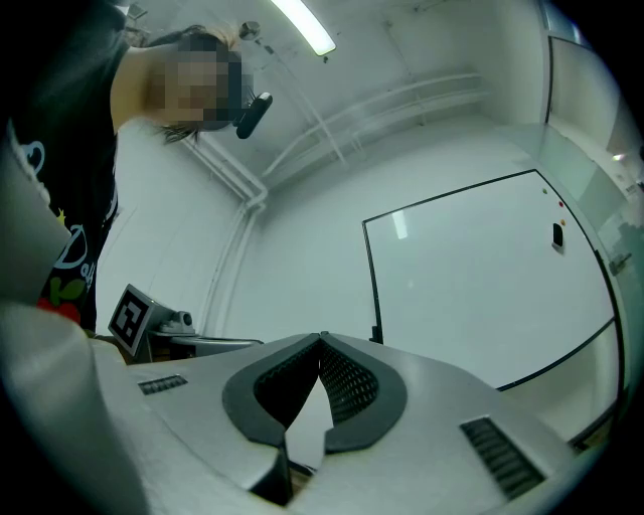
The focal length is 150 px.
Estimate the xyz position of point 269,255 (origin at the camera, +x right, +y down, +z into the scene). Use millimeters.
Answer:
(-601, 14, 1689)

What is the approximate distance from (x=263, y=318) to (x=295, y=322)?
38.7 cm

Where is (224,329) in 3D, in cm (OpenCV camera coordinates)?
(-93.3, 72.1, 124.1)

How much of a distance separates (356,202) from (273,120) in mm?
1586

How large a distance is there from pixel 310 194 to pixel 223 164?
111.7 cm

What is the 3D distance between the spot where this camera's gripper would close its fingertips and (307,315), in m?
1.080

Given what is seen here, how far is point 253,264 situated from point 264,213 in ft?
2.866

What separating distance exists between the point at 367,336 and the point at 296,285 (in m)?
0.712

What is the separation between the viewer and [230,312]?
53.39 inches

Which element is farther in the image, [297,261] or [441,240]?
[297,261]

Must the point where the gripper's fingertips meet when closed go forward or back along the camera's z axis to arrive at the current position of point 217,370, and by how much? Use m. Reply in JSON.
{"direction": "back", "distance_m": 0.049}

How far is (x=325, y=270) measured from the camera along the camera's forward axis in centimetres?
120.1

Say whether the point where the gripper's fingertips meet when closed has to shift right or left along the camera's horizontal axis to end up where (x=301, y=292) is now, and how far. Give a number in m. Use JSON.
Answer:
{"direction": "left", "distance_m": 0.161}

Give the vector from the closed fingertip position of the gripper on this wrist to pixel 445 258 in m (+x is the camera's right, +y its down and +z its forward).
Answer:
(0.480, -0.040, 0.385)

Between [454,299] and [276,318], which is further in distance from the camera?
[276,318]

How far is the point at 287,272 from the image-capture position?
1415mm

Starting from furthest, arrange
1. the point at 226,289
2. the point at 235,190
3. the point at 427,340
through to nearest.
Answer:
the point at 235,190 → the point at 226,289 → the point at 427,340

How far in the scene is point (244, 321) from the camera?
1421mm

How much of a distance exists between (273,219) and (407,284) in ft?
6.244

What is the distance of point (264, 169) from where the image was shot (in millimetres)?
2116

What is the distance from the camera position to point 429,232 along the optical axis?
56.6 centimetres

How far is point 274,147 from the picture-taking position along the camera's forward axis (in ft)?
6.097

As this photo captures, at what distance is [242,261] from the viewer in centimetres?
164.8

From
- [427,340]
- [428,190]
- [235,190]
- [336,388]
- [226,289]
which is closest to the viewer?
[336,388]

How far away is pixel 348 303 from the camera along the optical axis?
3.218 ft

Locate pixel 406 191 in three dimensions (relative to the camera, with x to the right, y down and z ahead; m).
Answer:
(0.699, -0.525, 1.121)

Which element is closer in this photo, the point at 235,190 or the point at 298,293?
the point at 298,293
